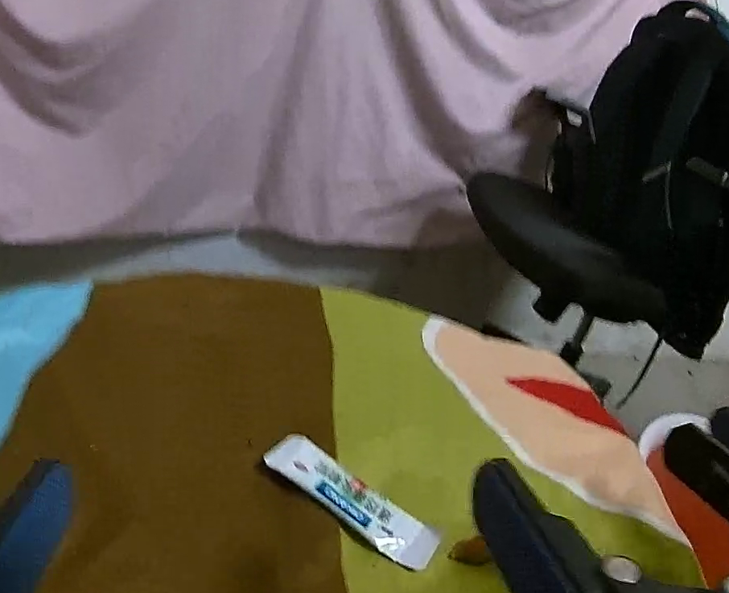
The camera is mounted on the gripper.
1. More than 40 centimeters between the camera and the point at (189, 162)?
Yes
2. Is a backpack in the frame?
Yes
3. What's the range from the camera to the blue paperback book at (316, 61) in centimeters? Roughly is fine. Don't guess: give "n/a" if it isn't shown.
n/a
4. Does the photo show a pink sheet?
Yes
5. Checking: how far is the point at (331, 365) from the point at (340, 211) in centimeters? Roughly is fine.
80
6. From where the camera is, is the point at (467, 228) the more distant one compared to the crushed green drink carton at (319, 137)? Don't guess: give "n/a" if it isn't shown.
n/a
